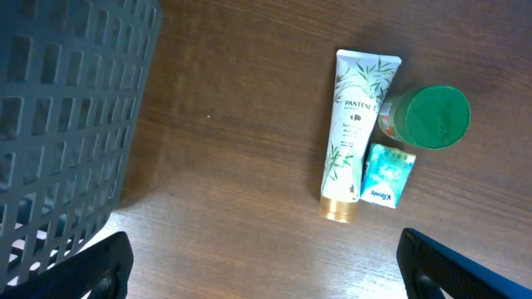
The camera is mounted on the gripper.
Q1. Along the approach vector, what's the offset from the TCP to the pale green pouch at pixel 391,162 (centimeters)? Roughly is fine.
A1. Something like 22 cm.

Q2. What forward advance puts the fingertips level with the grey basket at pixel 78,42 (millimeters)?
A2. Roughly 139 mm ahead of the tips.

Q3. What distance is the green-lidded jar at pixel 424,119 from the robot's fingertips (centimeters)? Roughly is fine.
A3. The green-lidded jar at pixel 424,119 is 25 cm away.

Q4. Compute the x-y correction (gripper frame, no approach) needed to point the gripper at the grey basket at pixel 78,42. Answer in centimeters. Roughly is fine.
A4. To line the gripper up with the grey basket at pixel 78,42 in its own frame, it should move 14 cm to the left and 6 cm up.

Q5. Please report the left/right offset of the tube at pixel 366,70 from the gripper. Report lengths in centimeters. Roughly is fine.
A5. Estimate: 12 cm to the right.

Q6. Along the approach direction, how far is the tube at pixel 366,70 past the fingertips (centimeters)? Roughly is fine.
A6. About 27 cm along the axis.

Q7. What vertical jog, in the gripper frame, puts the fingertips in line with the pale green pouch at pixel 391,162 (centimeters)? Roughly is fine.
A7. In gripper coordinates, the vertical correction needed to align with the pale green pouch at pixel 391,162 is 9 cm down.

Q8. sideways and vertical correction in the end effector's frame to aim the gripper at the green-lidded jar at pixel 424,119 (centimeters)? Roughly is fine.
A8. You'd move 16 cm to the right and 2 cm down.

